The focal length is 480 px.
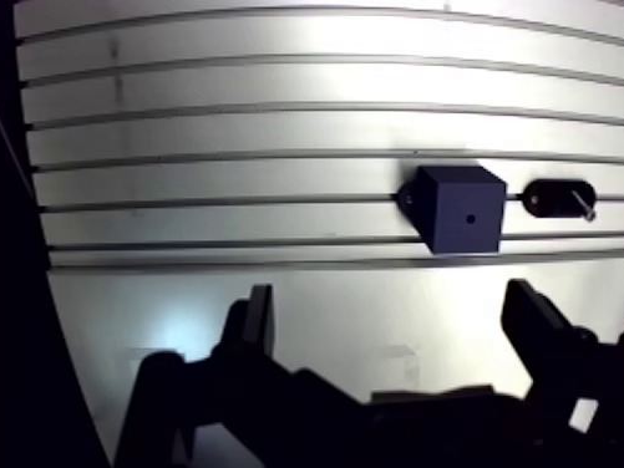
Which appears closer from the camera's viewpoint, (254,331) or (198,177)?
(254,331)

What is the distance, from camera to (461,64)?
18.58 inches

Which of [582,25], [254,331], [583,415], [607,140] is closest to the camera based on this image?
[254,331]

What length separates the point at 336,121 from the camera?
485mm

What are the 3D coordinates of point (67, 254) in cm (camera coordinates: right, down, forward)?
(-29.5, 2.4, 52.4)

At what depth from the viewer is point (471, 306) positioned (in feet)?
1.863

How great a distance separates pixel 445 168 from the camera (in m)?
0.490

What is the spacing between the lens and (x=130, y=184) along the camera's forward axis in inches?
19.59

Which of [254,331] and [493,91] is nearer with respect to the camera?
[254,331]

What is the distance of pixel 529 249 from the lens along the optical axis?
21.65 inches

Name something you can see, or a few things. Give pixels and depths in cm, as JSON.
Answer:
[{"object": "slotted aluminium bench", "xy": [278, 130], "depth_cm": 48.5}, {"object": "dark blue block", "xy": [462, 209], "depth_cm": 45.2}, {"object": "small black holder", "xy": [546, 199], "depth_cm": 50.8}]

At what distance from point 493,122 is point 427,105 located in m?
0.078

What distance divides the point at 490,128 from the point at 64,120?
47.2 cm

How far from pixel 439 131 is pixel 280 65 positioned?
7.10 inches

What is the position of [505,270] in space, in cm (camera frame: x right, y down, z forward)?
(23.5, 4.4, 54.9)

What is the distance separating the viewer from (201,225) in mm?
519

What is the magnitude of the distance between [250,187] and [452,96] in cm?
23.7

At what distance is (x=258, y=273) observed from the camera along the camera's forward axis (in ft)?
1.747
